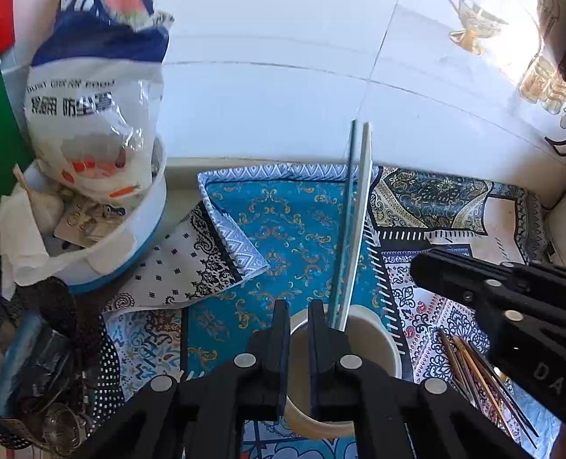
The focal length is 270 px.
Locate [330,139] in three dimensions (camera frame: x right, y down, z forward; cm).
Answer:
(5.7, -11.1, 32.0)

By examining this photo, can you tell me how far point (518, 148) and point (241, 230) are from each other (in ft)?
1.496

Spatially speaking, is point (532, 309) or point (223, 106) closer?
point (532, 309)

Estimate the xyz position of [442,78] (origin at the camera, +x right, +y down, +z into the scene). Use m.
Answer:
(0.181, -0.180, 0.242)

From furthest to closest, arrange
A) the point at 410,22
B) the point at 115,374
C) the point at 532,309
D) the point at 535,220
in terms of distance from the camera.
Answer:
the point at 535,220
the point at 410,22
the point at 115,374
the point at 532,309

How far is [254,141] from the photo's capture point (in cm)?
31.4

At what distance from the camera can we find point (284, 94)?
0.878 feet

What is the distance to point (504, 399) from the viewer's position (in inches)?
8.19

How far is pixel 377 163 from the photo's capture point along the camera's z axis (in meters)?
0.351

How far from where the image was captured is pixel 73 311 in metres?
0.170

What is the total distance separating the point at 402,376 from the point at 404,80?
324 millimetres

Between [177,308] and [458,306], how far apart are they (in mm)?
340

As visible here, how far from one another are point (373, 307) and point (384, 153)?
0.200 meters

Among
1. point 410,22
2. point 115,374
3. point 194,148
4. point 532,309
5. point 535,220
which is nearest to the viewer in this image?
point 532,309

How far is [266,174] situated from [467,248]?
1.060 feet

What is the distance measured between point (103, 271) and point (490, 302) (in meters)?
0.238

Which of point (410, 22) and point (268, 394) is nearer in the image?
point (268, 394)

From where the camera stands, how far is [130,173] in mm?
192

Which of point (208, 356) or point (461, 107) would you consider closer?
point (208, 356)

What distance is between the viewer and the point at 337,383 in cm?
7.0

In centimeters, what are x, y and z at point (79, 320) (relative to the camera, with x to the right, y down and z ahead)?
(-17.2, 7.3, 17.1)

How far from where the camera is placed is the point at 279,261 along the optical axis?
30.4 centimetres

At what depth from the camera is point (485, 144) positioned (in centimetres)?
31.4
